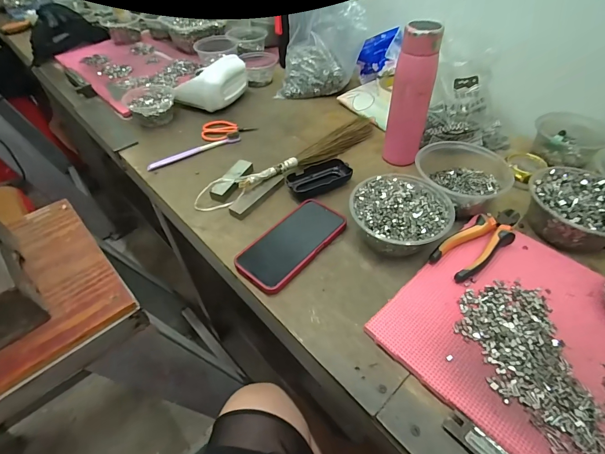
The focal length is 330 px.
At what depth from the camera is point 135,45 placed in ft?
3.342

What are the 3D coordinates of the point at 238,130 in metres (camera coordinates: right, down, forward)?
(-0.131, -0.196, 0.678)

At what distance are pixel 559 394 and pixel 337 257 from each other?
273 mm

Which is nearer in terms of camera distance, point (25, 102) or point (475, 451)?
point (475, 451)

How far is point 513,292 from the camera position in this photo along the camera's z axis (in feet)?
1.305

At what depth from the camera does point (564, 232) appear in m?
0.439

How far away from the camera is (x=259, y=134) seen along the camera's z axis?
2.254 feet

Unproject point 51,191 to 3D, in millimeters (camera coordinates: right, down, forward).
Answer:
(-918, -131, 1216)

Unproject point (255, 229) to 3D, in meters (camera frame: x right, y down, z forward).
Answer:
(-0.072, 0.004, 0.508)

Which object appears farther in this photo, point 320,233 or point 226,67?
point 226,67

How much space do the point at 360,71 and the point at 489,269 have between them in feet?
1.959

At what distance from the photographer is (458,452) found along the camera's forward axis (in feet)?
1.012

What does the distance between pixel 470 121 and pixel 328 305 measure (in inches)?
16.40

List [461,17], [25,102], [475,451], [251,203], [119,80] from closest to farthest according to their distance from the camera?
[475,451]
[251,203]
[461,17]
[119,80]
[25,102]

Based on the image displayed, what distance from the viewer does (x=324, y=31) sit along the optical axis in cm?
75.8

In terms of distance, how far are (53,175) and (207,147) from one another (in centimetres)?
92.4

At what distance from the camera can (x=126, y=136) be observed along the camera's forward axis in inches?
26.93

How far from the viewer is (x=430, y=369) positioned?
0.345m

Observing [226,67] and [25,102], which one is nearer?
[226,67]

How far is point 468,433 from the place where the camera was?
309mm

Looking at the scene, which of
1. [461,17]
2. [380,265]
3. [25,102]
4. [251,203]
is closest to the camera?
[380,265]

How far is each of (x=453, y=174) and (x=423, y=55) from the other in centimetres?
19.2

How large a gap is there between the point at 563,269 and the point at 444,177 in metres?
0.213
